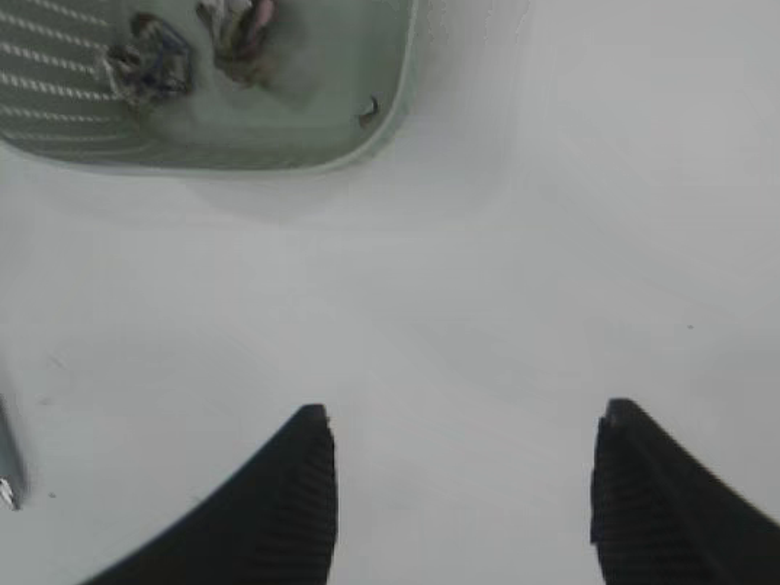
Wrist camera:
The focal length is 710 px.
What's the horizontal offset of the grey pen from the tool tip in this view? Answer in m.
Left 0.203 metres.

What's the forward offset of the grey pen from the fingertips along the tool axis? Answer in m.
0.168 metres.

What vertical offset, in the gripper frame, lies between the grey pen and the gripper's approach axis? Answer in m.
Down 0.143 metres.

